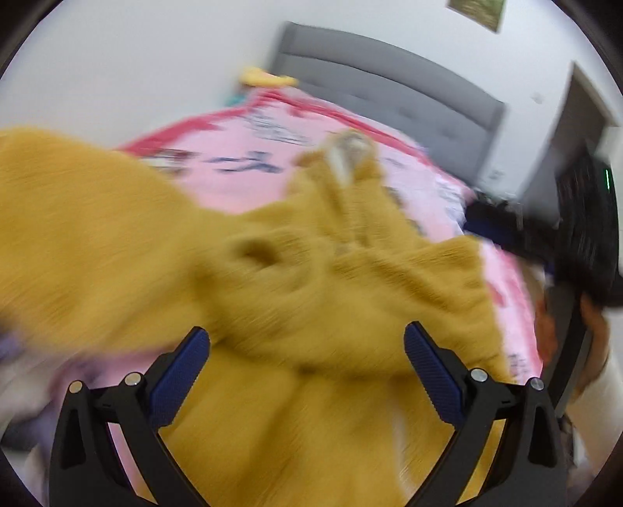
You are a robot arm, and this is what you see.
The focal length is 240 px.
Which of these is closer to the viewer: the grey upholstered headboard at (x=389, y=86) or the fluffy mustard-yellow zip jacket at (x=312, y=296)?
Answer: the fluffy mustard-yellow zip jacket
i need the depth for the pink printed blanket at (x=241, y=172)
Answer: 52.7 cm
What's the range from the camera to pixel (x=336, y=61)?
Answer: 110.2 cm
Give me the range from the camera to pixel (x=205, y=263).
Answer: 20.8 cm
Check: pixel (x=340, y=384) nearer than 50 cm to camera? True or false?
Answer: true
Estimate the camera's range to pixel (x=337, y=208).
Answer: 37.4 cm
